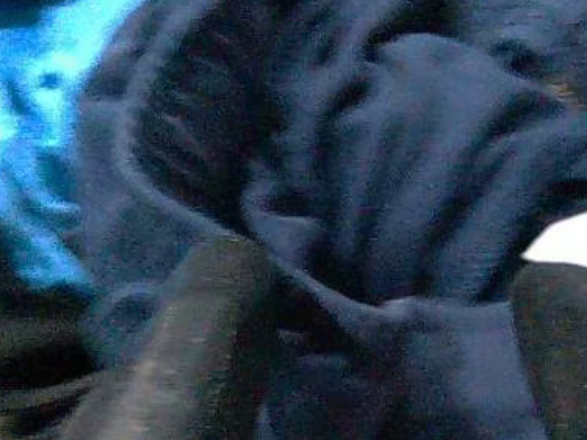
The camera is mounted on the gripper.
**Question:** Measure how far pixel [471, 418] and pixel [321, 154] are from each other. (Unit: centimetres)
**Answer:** 8.6

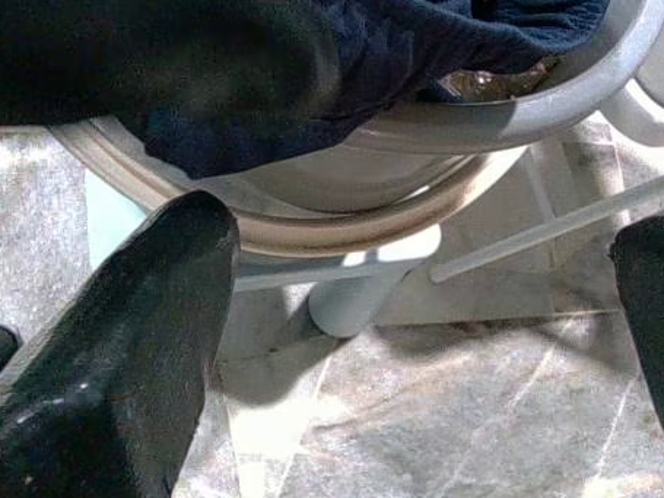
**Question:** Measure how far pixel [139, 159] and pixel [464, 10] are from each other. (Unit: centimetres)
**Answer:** 14.5

